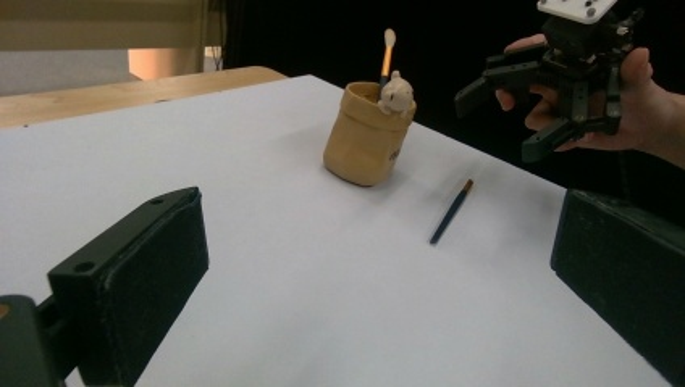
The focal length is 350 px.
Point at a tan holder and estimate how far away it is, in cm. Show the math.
Pixel: (369, 131)
Opposite edges: (337, 122), (400, 146)
Span in pixels = sqrt((400 - 337)^2 + (146 - 122)^2) = 67 px
Real span: about 6.2 cm
Distance from the camera = focal length * real span / span in pixels = 350 * 6.2 / 67 = 32.4 cm
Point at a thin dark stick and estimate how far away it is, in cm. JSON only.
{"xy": [459, 197], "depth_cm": 35.6}
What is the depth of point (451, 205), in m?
0.344
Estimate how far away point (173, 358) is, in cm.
16.2
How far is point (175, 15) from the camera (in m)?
1.571
